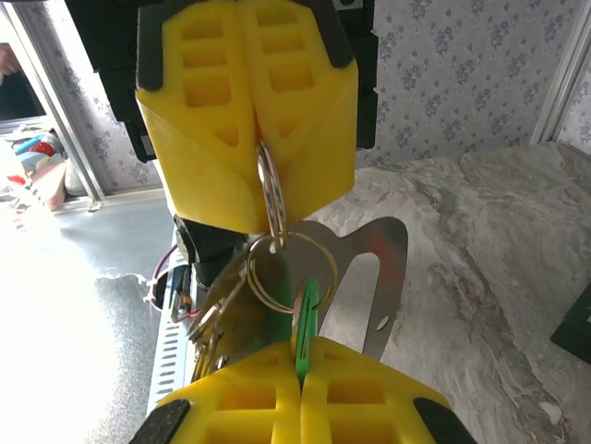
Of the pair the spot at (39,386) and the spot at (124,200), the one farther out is the spot at (124,200).
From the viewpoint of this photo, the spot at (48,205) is 27.6 inches away.
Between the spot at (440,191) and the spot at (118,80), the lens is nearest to the spot at (118,80).
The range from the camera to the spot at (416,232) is 23.5 inches.
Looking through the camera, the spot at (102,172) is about 29.0 inches away.
